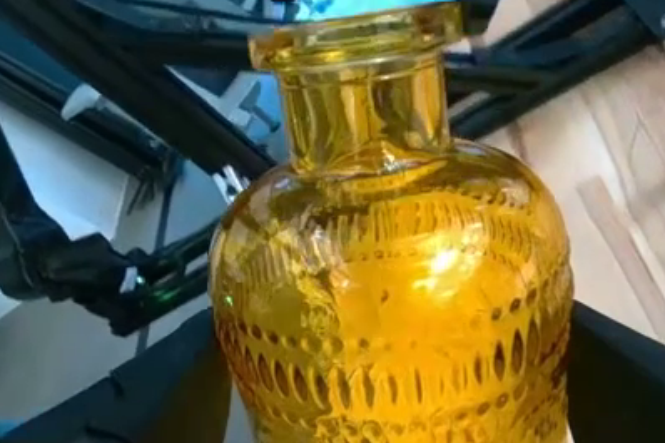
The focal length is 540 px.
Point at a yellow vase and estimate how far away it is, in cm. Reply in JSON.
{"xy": [391, 285], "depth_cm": 7.3}
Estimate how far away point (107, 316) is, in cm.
59.6
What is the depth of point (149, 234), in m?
2.74
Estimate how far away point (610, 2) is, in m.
0.40
